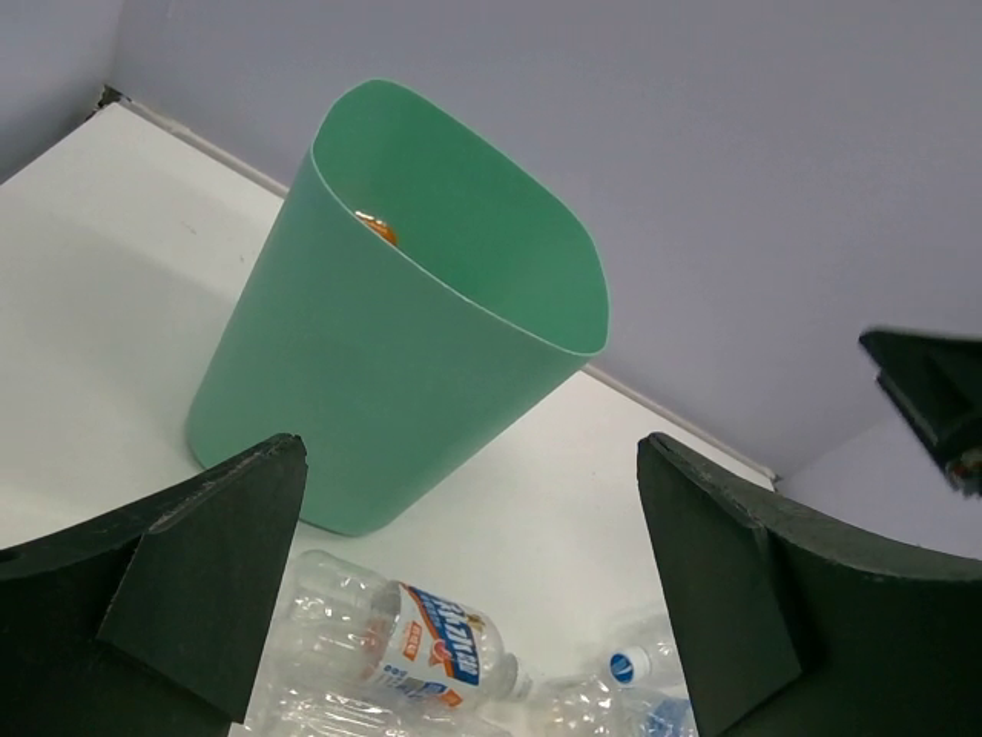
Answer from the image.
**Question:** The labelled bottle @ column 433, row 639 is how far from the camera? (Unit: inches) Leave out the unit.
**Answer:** 15.5

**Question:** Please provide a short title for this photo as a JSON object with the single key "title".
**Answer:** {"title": "Green Bin on a White Surface"}

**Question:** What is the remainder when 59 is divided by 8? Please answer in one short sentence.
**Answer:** The remainder is 3.

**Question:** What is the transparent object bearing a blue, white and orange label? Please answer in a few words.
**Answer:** A plastic bottle

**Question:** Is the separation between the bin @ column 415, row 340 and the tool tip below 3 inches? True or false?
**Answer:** false

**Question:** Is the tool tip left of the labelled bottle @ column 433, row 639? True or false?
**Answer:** false

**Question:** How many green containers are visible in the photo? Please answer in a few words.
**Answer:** One green container

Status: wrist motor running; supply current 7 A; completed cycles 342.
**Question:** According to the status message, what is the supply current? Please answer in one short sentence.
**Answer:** The supply current is 7 A.

